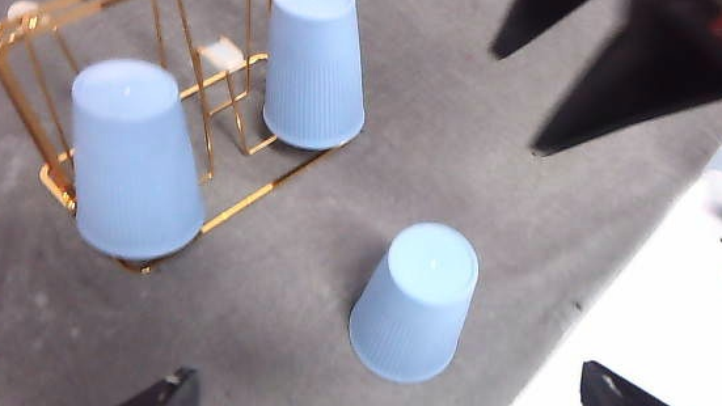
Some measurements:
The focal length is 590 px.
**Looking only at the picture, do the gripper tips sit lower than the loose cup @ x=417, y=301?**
yes

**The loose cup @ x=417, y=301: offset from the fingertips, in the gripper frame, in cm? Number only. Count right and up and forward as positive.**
+1.3, -7.7, +19.2

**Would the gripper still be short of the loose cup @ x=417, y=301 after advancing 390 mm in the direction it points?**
no

